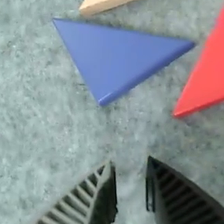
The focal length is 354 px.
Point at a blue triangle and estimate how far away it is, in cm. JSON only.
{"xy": [115, 54], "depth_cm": 15.8}
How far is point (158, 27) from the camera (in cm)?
16.3
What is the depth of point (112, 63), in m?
0.16
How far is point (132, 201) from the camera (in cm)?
15.5
